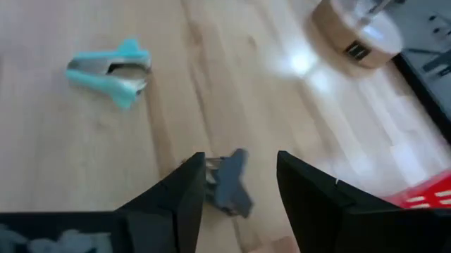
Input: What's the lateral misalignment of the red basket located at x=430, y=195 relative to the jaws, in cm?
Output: 18.8 cm to the right
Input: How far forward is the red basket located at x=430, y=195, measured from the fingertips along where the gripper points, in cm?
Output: 8.8 cm
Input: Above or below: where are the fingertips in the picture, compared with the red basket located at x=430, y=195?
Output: above
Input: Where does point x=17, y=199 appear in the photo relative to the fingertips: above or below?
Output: below
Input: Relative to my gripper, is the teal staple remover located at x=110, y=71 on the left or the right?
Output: left
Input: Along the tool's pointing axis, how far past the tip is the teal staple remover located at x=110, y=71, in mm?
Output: 73 mm
